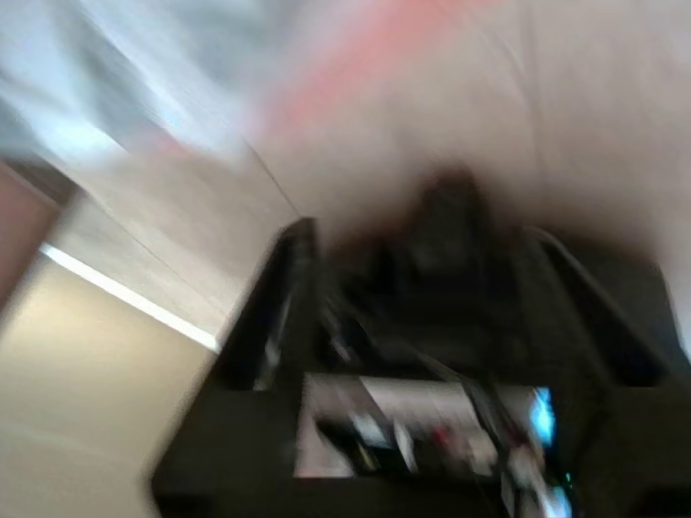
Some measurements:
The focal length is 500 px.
What's the z-distance of pixel (x=560, y=177) from the camera?
A) 29.6 inches
B) 19.0 inches
B
Can you tell how far pixel (x=496, y=49) is from the camera?
A) 15.2 inches
B) 10.5 inches
A
Work out whether pixel (x=283, y=159) or pixel (x=640, y=97) is the more distant one.
A) pixel (x=640, y=97)
B) pixel (x=283, y=159)
B
What's the depth to pixel (x=560, y=53)?
A) 25.3 inches
B) 14.9 inches
C) 8.8 inches
B
i need the depth for pixel (x=537, y=97)
A) 5.2 inches
B) 11.1 inches
C) 16.3 inches
D) 7.6 inches
C
Give the depth of pixel (x=424, y=3) relative to the camera.
A) 29.0 inches
B) 7.3 inches
C) 3.6 inches
D) 14.5 inches
D
